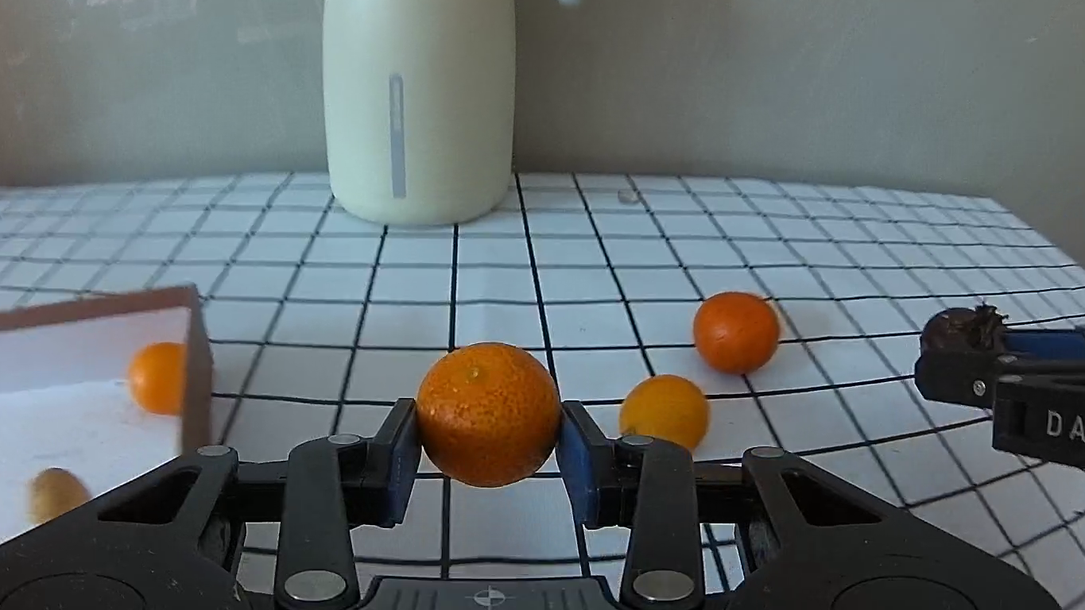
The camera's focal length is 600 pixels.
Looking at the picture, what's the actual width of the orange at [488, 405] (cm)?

3.4 cm

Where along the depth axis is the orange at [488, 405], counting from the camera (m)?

0.135 m

